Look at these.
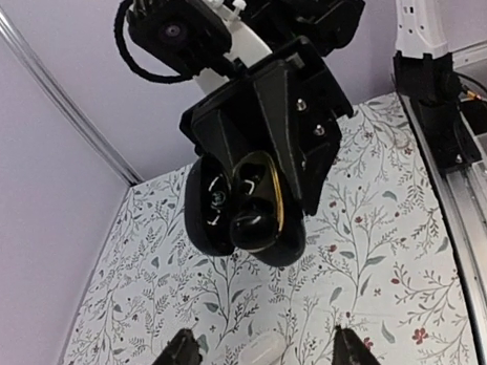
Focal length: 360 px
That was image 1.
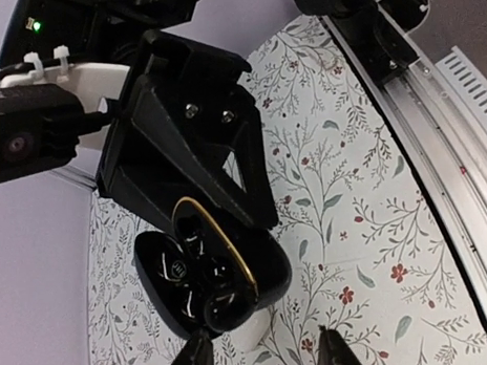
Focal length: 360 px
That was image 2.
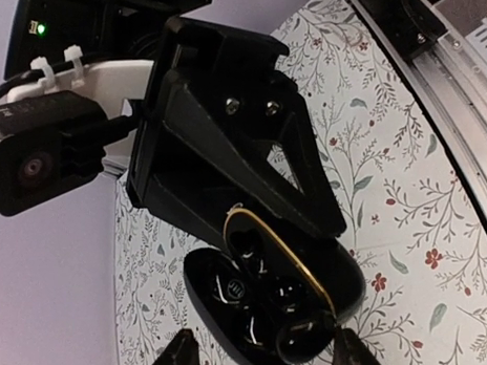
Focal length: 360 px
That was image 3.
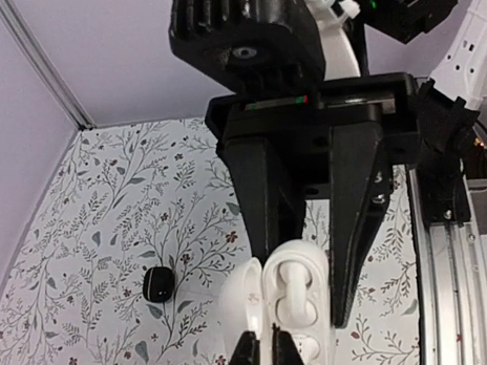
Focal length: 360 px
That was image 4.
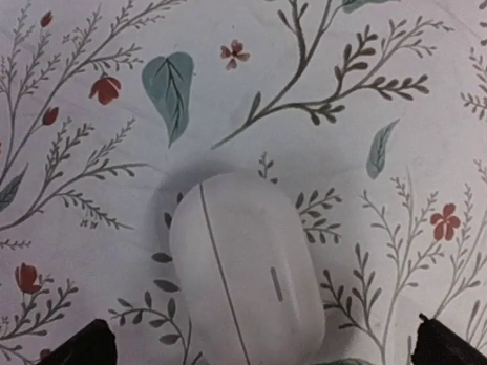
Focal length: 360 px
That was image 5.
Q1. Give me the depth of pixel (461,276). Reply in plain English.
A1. The distance between the camera and pixel (461,276) comes out to 5 inches.

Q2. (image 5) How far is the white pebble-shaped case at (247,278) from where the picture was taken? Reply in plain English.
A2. Along the camera's viewing axis, the white pebble-shaped case at (247,278) is 4 inches out.

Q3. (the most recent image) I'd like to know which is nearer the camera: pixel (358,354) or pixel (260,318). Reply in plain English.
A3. Measured from the camera, the closer of pixel (358,354) and pixel (260,318) is pixel (260,318).

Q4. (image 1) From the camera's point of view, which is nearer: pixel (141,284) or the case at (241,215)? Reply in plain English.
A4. Between pixel (141,284) and the case at (241,215), the lens is nearest to the case at (241,215).

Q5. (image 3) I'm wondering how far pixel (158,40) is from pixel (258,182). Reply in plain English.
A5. Pixel (158,40) lies at a distance from pixel (258,182) of about 5 inches.

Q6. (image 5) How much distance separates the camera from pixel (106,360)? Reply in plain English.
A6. Along the camera's viewing axis, pixel (106,360) is 4 inches out.

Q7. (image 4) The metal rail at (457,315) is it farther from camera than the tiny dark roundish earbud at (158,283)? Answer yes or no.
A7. No.

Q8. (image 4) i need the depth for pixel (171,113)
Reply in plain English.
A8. The camera is separated from pixel (171,113) by 31 inches.

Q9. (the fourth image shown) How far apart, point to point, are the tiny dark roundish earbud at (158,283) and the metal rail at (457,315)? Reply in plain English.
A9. The tiny dark roundish earbud at (158,283) and the metal rail at (457,315) are 16 inches apart.

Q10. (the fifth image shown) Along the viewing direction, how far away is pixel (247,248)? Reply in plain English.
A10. The z-distance from the camera to pixel (247,248) is 4 inches.

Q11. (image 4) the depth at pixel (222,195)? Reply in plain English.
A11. Measured from the camera, pixel (222,195) is 22 inches away.

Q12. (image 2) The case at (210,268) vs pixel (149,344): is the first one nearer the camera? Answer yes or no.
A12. Yes.

